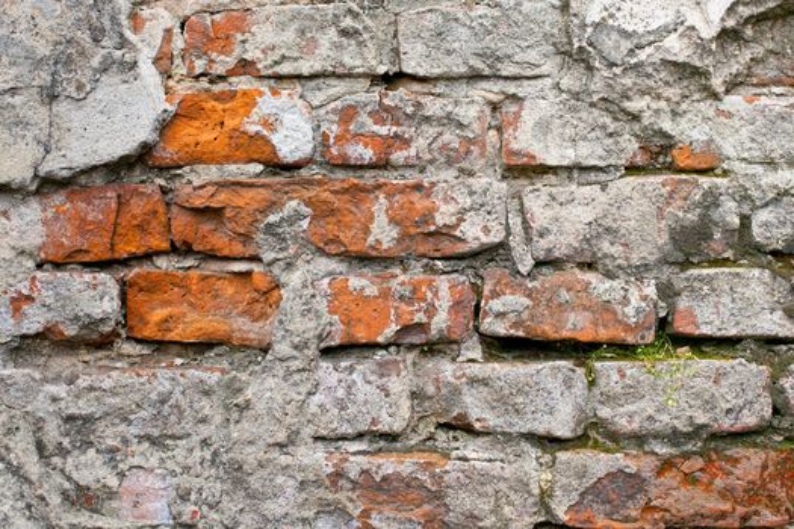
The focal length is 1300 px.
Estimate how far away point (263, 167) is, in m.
1.00
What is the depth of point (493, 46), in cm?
98.9
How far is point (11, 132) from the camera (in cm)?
99.4
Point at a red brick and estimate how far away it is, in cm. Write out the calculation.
Pixel: (344, 215)
Edge pixels: (171, 215), (501, 218)
Size in pixels = √((501 - 171)² + (218 - 215)²) = 330 px
True size ≈ 25.0 cm
Distance = focal length × true size / size in pixels = 1300 × 25.0 / 330 = 98.5 cm
